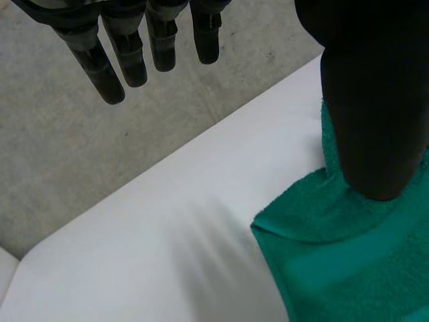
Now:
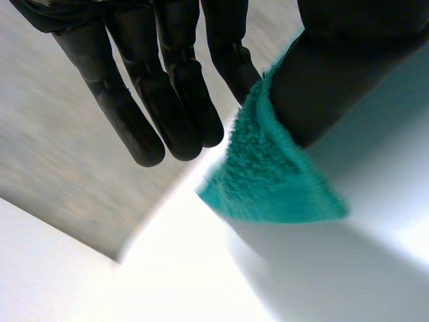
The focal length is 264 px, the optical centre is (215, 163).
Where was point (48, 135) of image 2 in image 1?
out of view
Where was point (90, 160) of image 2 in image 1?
[19, 162]
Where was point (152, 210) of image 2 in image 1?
[69, 219]
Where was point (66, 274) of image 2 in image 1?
out of view
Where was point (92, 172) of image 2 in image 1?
[19, 173]
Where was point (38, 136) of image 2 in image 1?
out of view
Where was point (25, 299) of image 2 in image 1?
out of view
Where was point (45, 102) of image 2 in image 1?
out of view
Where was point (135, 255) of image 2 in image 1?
[38, 259]
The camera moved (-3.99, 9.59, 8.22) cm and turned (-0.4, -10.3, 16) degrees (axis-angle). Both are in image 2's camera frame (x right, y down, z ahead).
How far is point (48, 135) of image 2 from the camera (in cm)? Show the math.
Match in image 1: out of view, so can't triangulate
Depth: about 48.9 cm
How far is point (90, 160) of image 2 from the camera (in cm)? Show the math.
Match in image 1: (19, 162)
Lens distortion: small
Corrected for the turn = (19, 162) rotated by (0.4, 10.3, -16) degrees = (90, 203)
Parallax in y = 203 - 160 = 43 px
Pixels from centre = 203 - 163 = 40 px
Depth = (focal length * move down - pixels from centre * move ahead) / parallax = (264 * 9.59 - 40 * 8.22) / 43 = (2531.76 - 328.8) / 43 = 2202.96 / 43 = 51.2 cm
